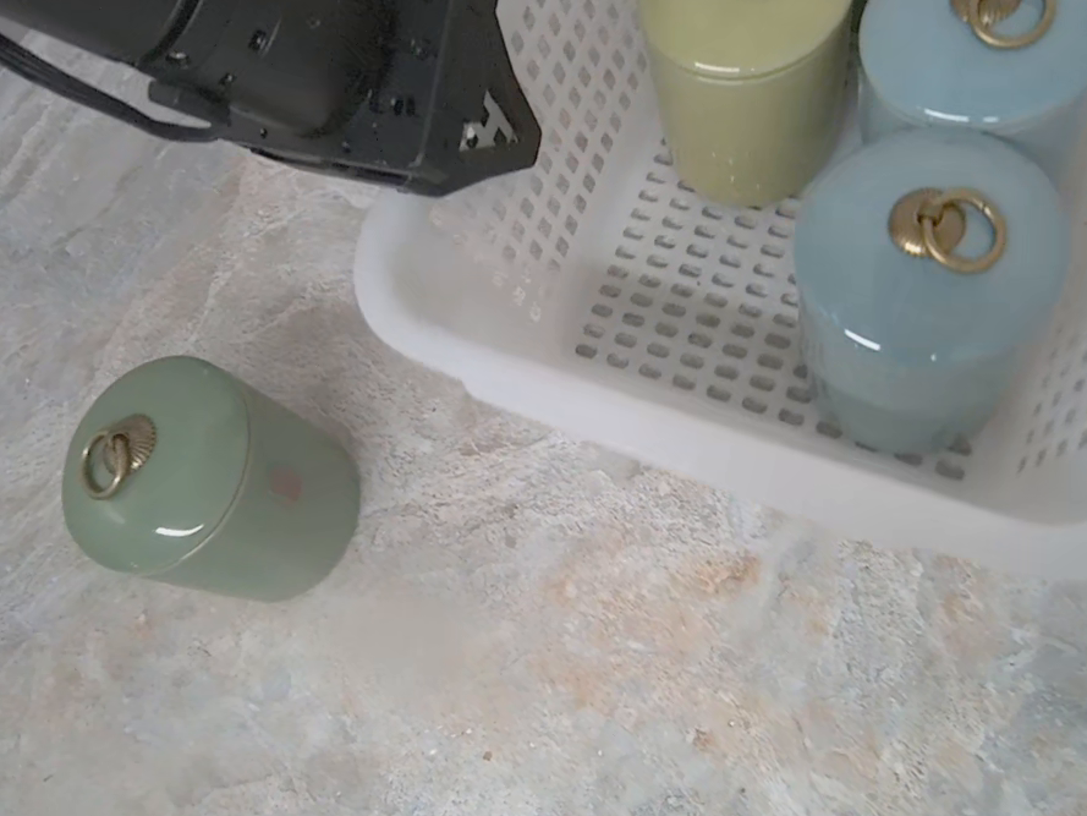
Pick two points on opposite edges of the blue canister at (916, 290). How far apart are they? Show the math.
Real size ≈ 7.6 cm
Edge pixels: (801, 304), (1065, 273)
Size in pixels = √((1065 − 801)² + (304 − 273)²) = 266 px
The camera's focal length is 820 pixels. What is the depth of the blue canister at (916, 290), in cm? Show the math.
Distance from the camera = focal length × real size ÷ size in pixels = 820 × 7.6 ÷ 266 = 23.4 cm
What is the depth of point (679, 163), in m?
0.36
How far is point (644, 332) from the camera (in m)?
0.36
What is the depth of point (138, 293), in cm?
46.3
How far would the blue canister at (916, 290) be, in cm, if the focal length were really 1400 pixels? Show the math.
Distance from the camera = focal length × real size ÷ size in pixels = 1400 × 7.6 ÷ 266 = 40.0 cm
